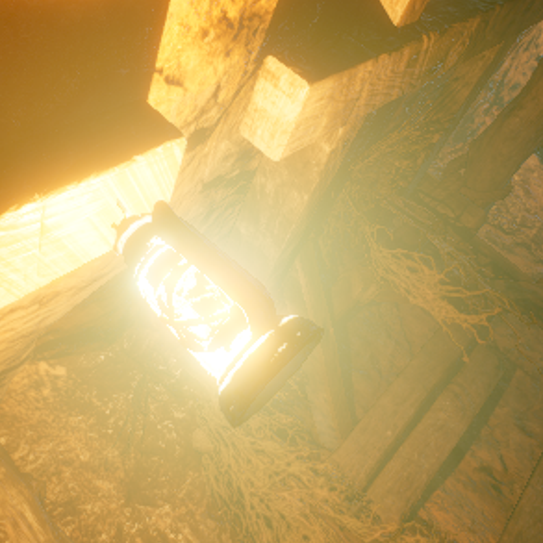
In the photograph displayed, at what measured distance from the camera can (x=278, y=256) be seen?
2746mm

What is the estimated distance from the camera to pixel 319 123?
5.79 feet

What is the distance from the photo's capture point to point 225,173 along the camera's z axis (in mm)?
2800

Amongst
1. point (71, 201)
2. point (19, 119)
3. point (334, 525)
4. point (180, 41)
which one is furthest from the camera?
point (334, 525)

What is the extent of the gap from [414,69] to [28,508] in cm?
240

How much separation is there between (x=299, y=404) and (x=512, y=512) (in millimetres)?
1406

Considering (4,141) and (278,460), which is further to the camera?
(278,460)

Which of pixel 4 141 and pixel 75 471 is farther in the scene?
pixel 75 471

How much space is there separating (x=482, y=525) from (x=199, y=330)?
3.39 metres

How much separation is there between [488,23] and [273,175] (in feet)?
3.58

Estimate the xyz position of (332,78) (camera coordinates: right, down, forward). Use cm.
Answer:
(16, -54, 161)

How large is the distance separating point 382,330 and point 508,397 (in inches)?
40.5

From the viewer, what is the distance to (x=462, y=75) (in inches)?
146

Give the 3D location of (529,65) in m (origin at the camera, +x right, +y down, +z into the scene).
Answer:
(3.00, -2.46, 6.98)

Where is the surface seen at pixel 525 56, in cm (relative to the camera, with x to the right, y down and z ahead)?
(264, -230, 622)

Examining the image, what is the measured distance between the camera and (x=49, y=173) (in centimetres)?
104

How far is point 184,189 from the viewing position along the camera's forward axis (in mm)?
2457

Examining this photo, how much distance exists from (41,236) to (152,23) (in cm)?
68

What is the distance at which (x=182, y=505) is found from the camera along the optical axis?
3.10m

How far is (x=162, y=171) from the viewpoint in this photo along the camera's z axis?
1251 mm

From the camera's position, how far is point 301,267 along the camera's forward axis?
3.40m

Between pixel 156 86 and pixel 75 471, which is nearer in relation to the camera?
pixel 156 86

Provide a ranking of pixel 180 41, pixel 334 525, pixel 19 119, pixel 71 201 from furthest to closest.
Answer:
1. pixel 334 525
2. pixel 180 41
3. pixel 19 119
4. pixel 71 201
